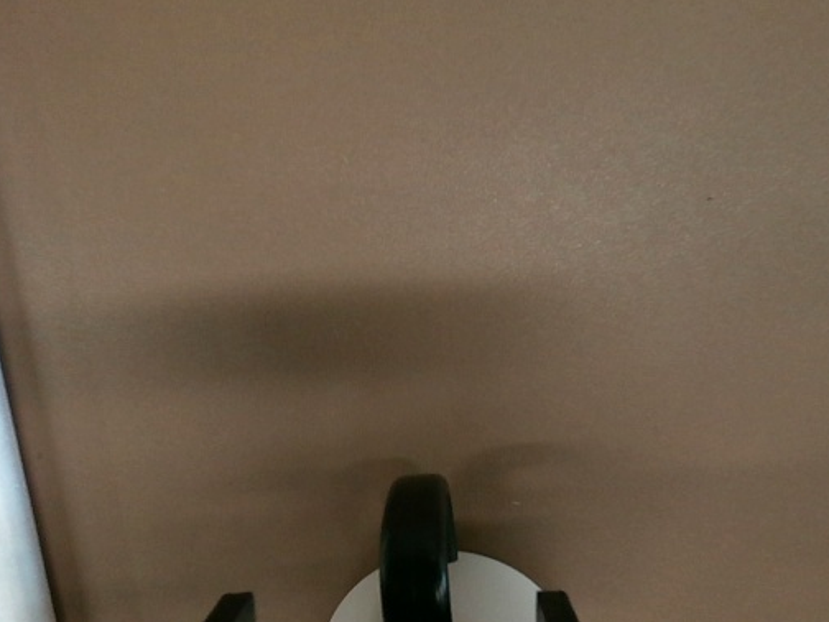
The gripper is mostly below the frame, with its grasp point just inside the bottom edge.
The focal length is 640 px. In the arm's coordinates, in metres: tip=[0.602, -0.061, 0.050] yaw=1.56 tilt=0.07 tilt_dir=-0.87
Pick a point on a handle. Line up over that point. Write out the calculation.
Handle: at (420, 542)
Going straight down, the gripper lands at: (394, 616)
Gap right in the image ≈ 0.007 m
Gap up in the image ≈ 0.024 m
Image right, in the arm's axes = (cos(yaw), sin(yaw)) = (cos(1.56), sin(1.56)) = (0.011, 1.000)
Image up, in the arm's axes = (-sin(yaw), cos(yaw)) = (-1.000, 0.011)
Move = gap right × image right + gap up × image up = 0.007 × (0.011, 1.000) + 0.024 × (-1.000, 0.011) = (-0.024, 0.007) m
Target = tip + move = (0.602, -0.061) + (-0.024, 0.007) = (0.578, -0.054) m
Length of the move = √((-0.024)² + 0.007²) = 0.025 m
Lined up already (within 0.02 m)? 0.025 ≥ 0.02, so no
